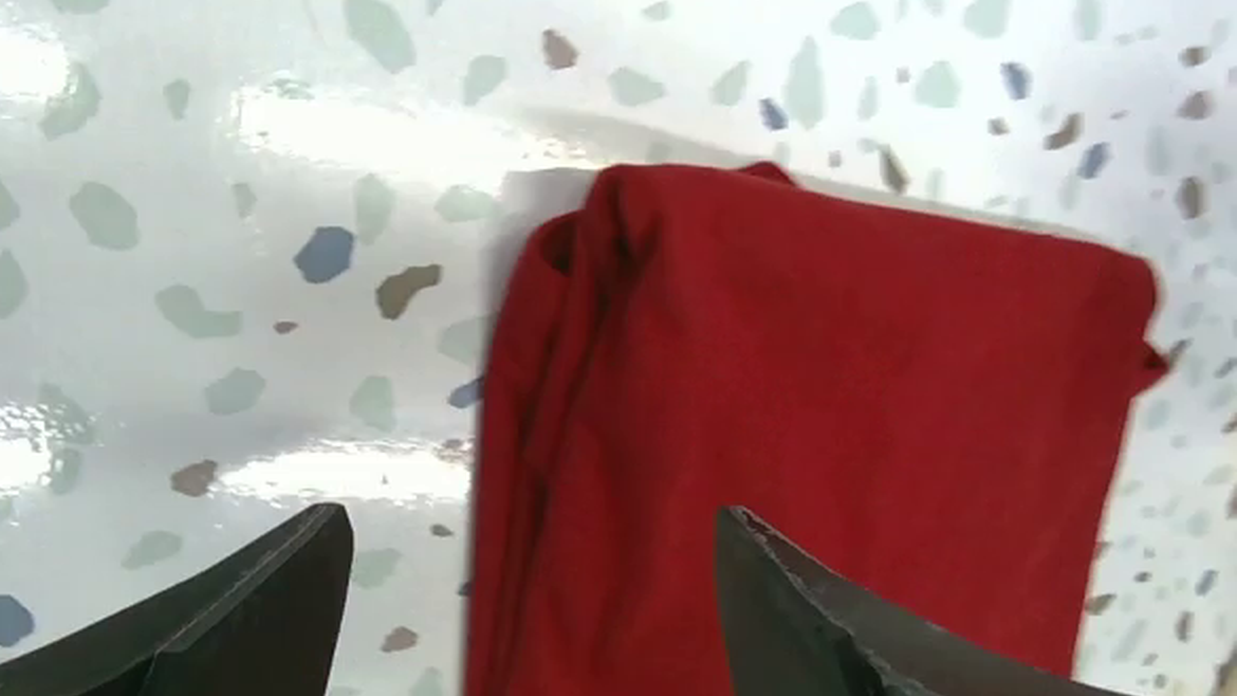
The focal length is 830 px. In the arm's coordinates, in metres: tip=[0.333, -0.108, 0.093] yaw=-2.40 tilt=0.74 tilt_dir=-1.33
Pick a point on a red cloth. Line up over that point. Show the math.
Red cloth: at (901, 383)
Going straight down, the gripper lands at: (414, 417)
Gap right in the image ≈ 0.154 m
Gap up in the image ≈ 0.001 m
Image right, in the arm's axes = (cos(yaw), sin(yaw)) = (cos(-2.40), sin(-2.40)) = (-0.737, -0.675)
Image up, in the arm's axes = (-sin(yaw), cos(yaw)) = (0.675, -0.737)
Move = gap right * image right + gap up * image up = 0.154 * (-0.737, -0.675) + 0.001 * (0.675, -0.737) = (-0.113, -0.105) m
New position = tip + move = (0.333, -0.108) + (-0.113, -0.105) = (0.220, -0.213) m
Length of the move = sqrt((-0.113)^2 + (-0.105)^2) = 0.154 m
Lined up already (within 0.02 m)? 0.154 >= 0.02, so no
